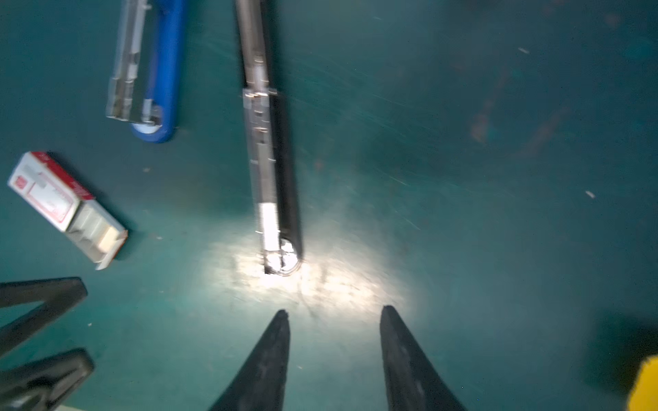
In the gripper's frame, the blue stapler near [157, 71] sits relative to its pointing line, up or down, at 8.2cm up.
The gripper is lined up with the black stapler near [266, 160] once it moves 5.0cm left and 2.2cm up.
The side of the gripper that the blue stapler near [157, 71] is on is the left.
